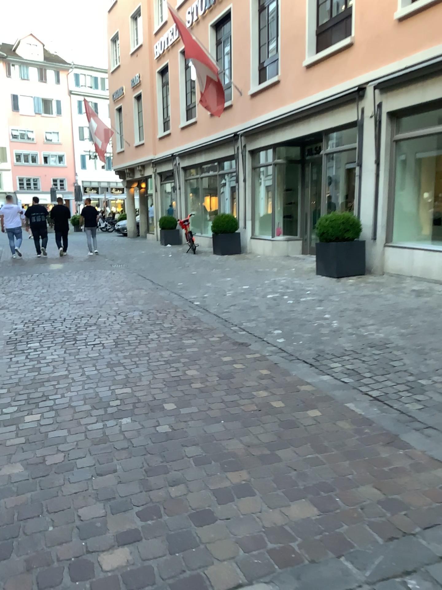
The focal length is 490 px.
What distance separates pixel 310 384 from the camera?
3.48m

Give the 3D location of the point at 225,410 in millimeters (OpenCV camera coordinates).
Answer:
(34, 753, 3033)

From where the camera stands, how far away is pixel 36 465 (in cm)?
241

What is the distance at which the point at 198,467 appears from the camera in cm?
233

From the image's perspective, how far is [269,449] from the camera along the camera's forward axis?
2.51 meters

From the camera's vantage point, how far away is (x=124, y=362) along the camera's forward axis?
159 inches

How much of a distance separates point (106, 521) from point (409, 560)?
1.13 metres

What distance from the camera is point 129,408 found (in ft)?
10.1

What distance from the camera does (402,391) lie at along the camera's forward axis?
10.8ft

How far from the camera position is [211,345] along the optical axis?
4496mm

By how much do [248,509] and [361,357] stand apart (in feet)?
7.69

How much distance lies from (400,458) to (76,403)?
1.98m

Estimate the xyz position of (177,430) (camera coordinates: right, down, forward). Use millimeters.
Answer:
(-240, 797, 2744)

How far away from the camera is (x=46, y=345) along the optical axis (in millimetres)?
4613

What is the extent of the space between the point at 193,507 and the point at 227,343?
2.60 metres

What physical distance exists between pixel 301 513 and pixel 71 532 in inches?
35.4

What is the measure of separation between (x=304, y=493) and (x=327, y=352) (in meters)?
2.22

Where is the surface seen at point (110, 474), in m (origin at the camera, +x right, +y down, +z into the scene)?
(-0.51, 0.87, 2.28)
